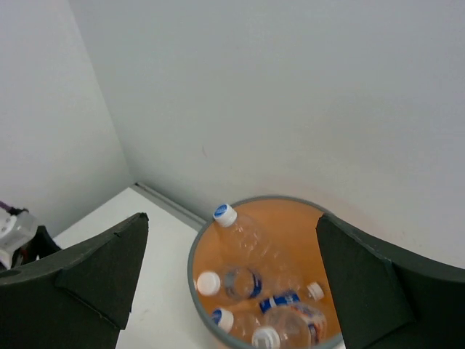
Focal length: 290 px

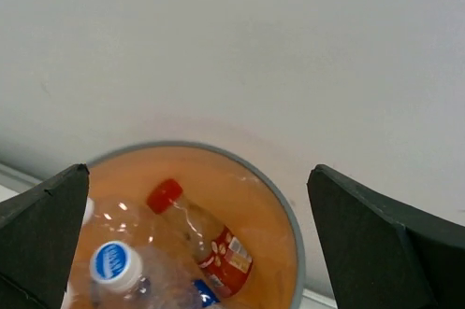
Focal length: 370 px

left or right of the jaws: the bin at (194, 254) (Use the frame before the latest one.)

Left.

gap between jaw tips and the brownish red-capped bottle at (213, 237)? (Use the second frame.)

27.8 centimeters.

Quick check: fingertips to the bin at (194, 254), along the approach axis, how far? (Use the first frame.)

9.9 centimeters or so.

